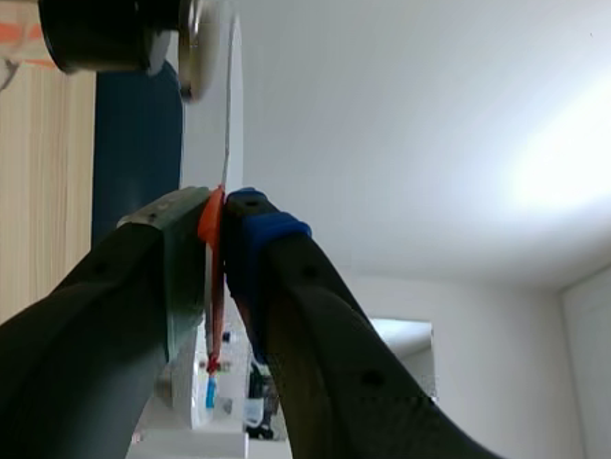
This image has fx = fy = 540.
Q: Which of these is closer to the viewer: the surface at 457,248 or the surface at 17,215? Use a full sentence.
A: Of the surface at 457,248 and the surface at 17,215, nearest the camera position is the surface at 17,215.
Q: does the surface at 28,440 sit further than 0.33 feet away from the lens
Return a boolean.
A: false
Q: What depth does the camera see the surface at 511,221 at (feet)? Use a full sentence.
A: The estimated depth of the surface at 511,221 from the camera is 7.1 feet.
Q: In the actual world, the surface at 343,322 is how far from the surface at 17,215 (feet)? Use a full sentence.
A: A string stretched from the surface at 343,322 to the surface at 17,215 would measure 1.2 feet.
Q: what is distance between the surface at 440,345 and the surface at 28,440
Use feet. Use a full sentence.
A: The surface at 440,345 and the surface at 28,440 are 9.3 feet apart.
Q: Guess how far the surface at 584,425 is from the lens. Use feet. Use a full sentence.
A: The range from the camera to the surface at 584,425 is 8.6 feet.
